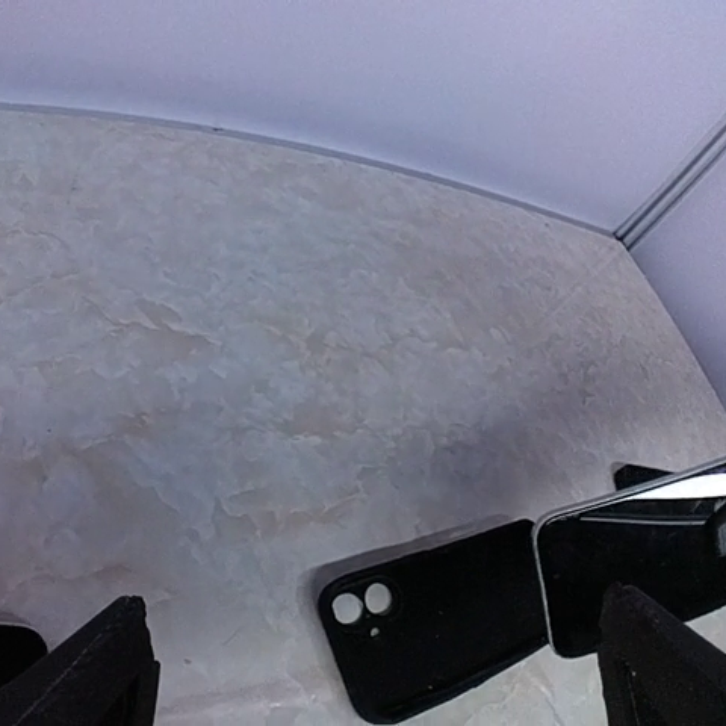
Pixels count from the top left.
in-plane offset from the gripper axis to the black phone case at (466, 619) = right: 51 millimetres, then down: 147 millimetres
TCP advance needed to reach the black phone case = 110 millimetres
